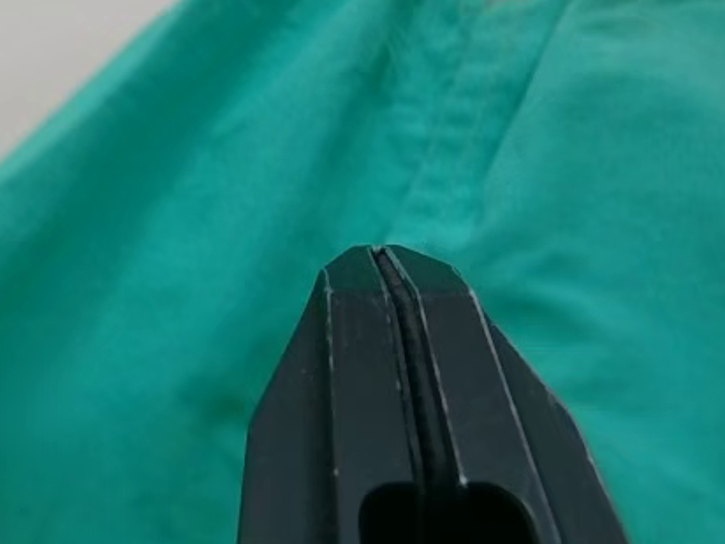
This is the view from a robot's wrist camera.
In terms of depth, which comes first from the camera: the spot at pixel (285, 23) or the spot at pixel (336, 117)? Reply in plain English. Depth-wise, of the spot at pixel (285, 23) and the spot at pixel (336, 117), the nearer is the spot at pixel (336, 117).
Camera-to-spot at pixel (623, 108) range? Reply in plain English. The depth of the spot at pixel (623, 108) is 125 millimetres.
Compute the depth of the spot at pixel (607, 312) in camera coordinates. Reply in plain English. The distance from the camera to the spot at pixel (607, 312) is 103 millimetres.
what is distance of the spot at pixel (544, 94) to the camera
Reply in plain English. From where the picture was taken, the spot at pixel (544, 94) is about 133 millimetres away.
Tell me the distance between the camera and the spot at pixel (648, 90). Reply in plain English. The depth of the spot at pixel (648, 90) is 128 millimetres.
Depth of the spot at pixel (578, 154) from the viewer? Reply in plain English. In camera coordinates, the spot at pixel (578, 154) has a depth of 120 millimetres.
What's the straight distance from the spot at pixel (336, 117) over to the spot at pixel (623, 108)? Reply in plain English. The segment joining the spot at pixel (336, 117) and the spot at pixel (623, 108) has a length of 52 millimetres.
